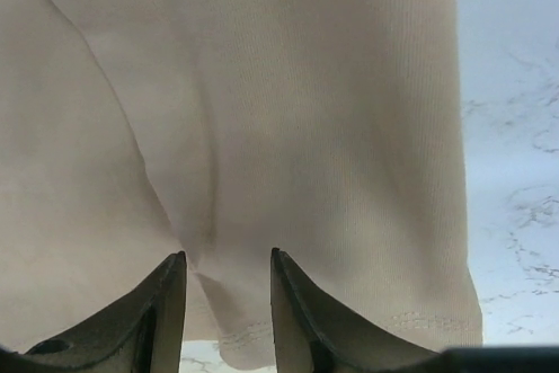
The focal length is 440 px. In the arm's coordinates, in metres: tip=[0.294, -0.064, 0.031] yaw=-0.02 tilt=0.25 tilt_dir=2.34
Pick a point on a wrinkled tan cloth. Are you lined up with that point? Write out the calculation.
Wrinkled tan cloth: pixel (96, 104)
Spot straight below the gripper: (235, 228)
Gap right in the image ≈ -0.046 m
Gap up in the image ≈ 0.044 m
Image right, in the arm's axes = (cos(yaw), sin(yaw)) = (cos(-0.02), sin(-0.02)) = (1.000, -0.020)
Image up, in the arm's axes = (-sin(yaw), cos(yaw)) = (0.020, 1.000)
Move = gap right * image right + gap up * image up = -0.046 * (1.000, -0.020) + 0.044 * (0.020, 1.000) = (-0.045, 0.045) m
New position = tip + move = (0.294, -0.064) + (-0.045, 0.045) = (0.249, -0.019) m
Length of the move = sqrt((-0.045)^2 + 0.045^2) = 0.064 m
Lined up (within 0.02 m)? 0.064 >= 0.02, so no
